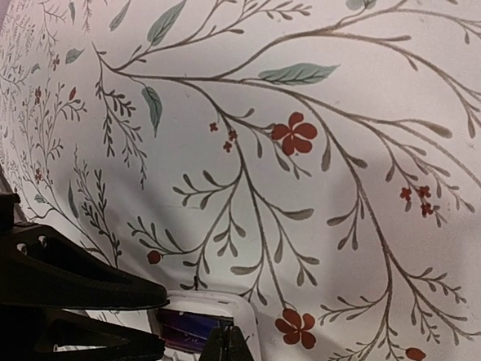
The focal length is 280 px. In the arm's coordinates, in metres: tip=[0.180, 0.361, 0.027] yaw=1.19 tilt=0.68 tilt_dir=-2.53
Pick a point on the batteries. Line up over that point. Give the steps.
Batteries: at (191, 323)
Going straight down, the gripper lands at: (244, 320)
Error right in the picture: about -0.021 m
Error up in the picture: about -0.003 m
Picture right, in the arm's axes = (cos(yaw), sin(yaw)) = (cos(1.19), sin(1.19)) = (0.372, 0.928)
Picture up, in the arm's axes = (-sin(yaw), cos(yaw)) = (-0.928, 0.372)
Move = error right * picture right + error up * picture up = -0.021 * (0.372, 0.928) + (-0.003) * (-0.928, 0.372) = (-0.005, -0.021) m
New position = tip + move = (0.180, 0.361) + (-0.005, -0.021) = (0.175, 0.340) m
Length of the move = sqrt((-0.005)^2 + (-0.021)^2) = 0.022 m
Lined up already (within 0.02 m)? 0.022 >= 0.02, so no
